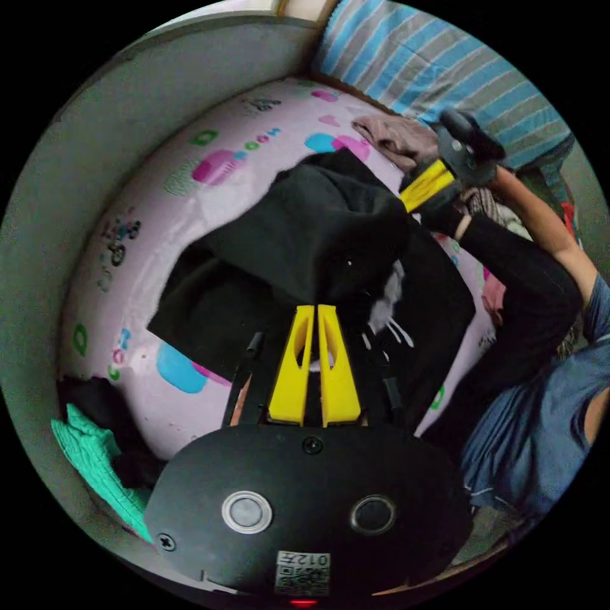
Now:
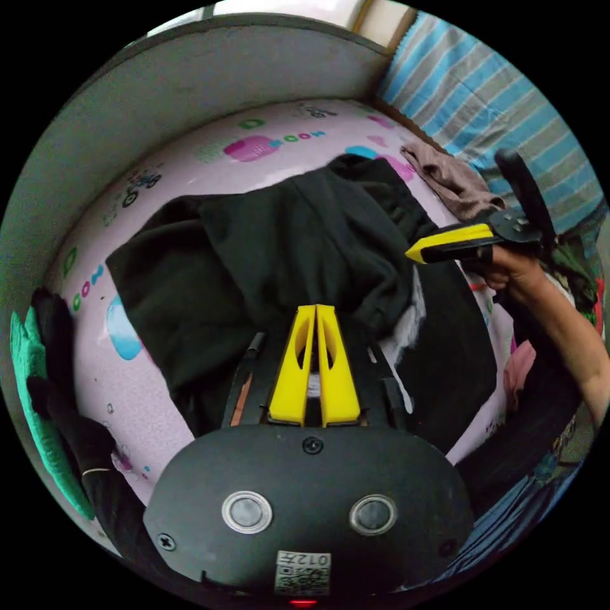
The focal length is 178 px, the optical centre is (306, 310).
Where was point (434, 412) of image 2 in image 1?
[429, 342]
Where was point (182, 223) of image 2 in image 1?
[208, 268]
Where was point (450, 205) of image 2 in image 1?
[407, 169]
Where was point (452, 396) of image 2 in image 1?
[440, 327]
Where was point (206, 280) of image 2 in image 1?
[251, 306]
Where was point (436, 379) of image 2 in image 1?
[424, 318]
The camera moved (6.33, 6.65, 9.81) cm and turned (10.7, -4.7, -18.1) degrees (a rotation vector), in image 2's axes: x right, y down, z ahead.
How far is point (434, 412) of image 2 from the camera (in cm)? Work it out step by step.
In image 1: (429, 342)
Lens distortion: too large to triangulate
Estimated depth ≈ 27.0 cm
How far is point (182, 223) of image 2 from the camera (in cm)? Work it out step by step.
In image 1: (208, 268)
Lens distortion: too large to triangulate
Estimated depth ≈ 21.7 cm
